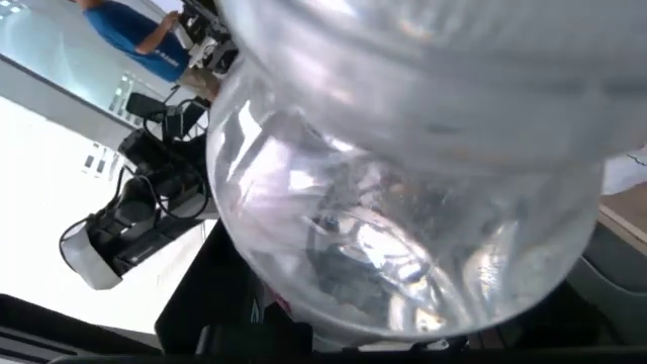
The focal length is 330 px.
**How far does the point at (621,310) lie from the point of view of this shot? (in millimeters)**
864 millimeters.

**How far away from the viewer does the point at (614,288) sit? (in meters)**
0.886 meters or so.

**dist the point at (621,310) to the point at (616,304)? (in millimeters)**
~18 millimeters

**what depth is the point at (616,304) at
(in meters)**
The depth is 0.868 meters.

